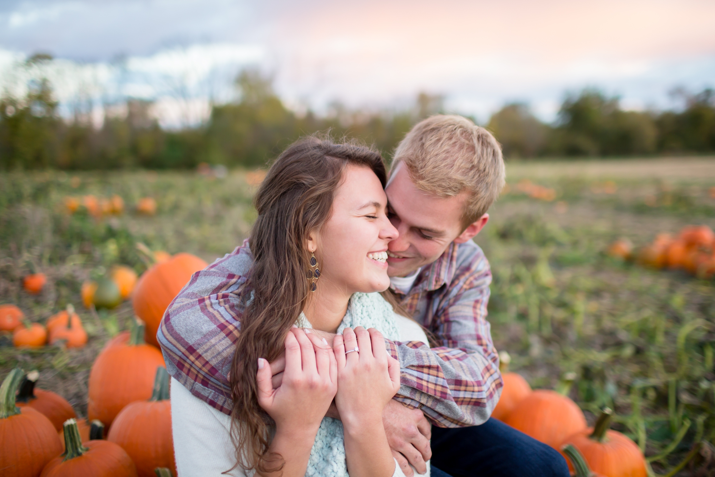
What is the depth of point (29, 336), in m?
2.64
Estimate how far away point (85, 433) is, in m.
1.77
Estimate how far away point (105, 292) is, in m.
3.17
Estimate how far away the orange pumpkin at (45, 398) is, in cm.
185.9
